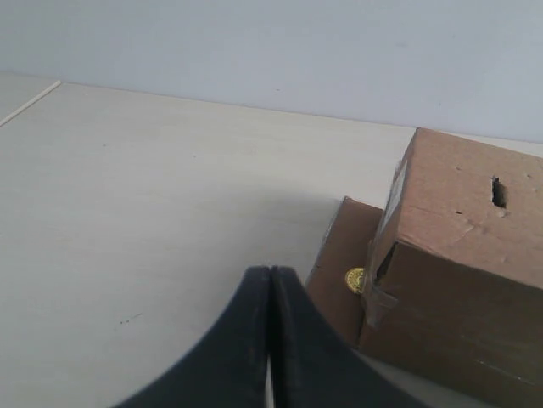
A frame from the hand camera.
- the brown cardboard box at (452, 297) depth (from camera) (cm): 26.8
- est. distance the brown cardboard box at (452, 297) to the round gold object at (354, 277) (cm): 11.8
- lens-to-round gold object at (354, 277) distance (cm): 37.8
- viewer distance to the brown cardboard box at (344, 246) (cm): 41.4
